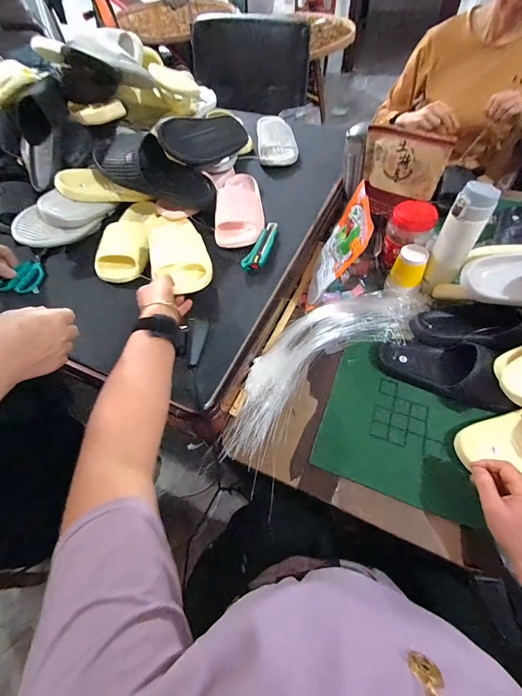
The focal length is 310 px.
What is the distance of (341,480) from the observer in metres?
0.501

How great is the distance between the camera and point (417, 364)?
580mm

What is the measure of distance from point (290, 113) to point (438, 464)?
4.399ft

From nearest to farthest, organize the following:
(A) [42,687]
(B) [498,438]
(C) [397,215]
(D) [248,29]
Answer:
1. (A) [42,687]
2. (B) [498,438]
3. (C) [397,215]
4. (D) [248,29]

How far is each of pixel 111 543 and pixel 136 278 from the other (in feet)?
1.606

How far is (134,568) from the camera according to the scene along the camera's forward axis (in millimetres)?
239

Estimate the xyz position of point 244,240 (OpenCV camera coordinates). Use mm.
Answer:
(-35, -228, 661)

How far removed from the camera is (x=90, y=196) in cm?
64.6

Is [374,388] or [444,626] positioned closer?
[444,626]

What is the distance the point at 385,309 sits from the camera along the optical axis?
0.638 m

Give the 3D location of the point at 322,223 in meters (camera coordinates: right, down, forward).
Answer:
(0.147, -0.299, 0.750)

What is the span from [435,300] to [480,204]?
7.72 inches

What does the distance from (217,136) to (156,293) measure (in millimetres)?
532

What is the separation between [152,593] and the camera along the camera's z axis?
0.691 feet

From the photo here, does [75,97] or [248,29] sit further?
[248,29]

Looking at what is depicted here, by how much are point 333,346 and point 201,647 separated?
0.504 metres

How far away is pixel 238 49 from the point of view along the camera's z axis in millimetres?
1227

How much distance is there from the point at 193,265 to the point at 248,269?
108 mm

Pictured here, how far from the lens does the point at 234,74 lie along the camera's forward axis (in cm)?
129.7

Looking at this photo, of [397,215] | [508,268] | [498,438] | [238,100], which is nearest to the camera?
[498,438]

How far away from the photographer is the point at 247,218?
26.86 inches

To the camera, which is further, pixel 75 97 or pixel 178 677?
pixel 75 97

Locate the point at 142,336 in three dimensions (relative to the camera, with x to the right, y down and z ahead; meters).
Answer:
(-0.155, -0.016, 0.408)
